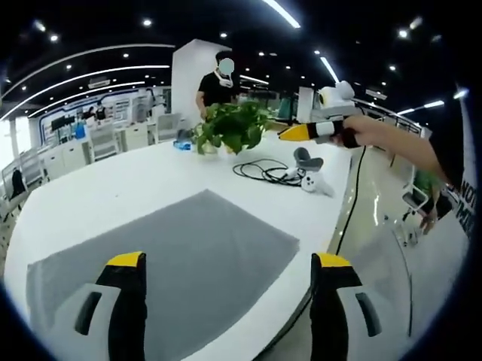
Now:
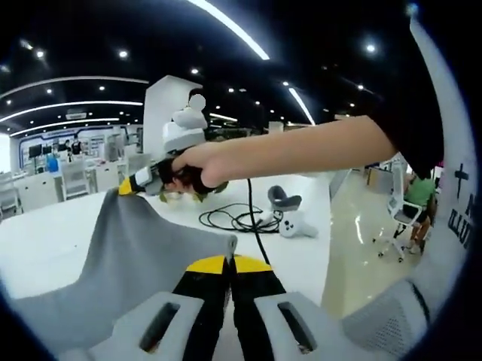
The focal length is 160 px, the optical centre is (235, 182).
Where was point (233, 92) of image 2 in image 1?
[264, 55]
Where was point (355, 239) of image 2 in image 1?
[371, 218]
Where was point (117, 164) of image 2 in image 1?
[147, 124]
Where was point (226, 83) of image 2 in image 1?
[256, 47]
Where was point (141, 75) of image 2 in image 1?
[166, 40]
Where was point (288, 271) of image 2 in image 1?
[305, 217]
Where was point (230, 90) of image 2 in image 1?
[260, 54]
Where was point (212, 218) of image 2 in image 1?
[245, 169]
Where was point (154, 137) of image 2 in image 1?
[183, 97]
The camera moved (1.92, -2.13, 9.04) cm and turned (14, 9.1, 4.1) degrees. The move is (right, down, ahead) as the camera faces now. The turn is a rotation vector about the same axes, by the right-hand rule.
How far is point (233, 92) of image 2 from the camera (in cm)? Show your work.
In image 1: (264, 55)
Lens distortion: too large to triangulate
Estimated depth ≈ 423.2 cm
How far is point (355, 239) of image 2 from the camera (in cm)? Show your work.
In image 1: (371, 218)
Lens distortion: too large to triangulate
Estimated depth ≈ 168.0 cm
